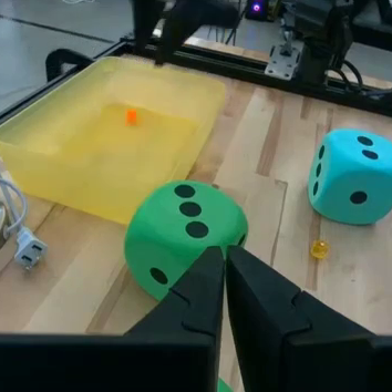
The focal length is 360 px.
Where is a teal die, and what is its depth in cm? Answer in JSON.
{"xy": [355, 175], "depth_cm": 35.7}
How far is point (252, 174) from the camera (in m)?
0.450
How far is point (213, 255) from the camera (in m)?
0.098
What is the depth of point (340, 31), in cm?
58.4
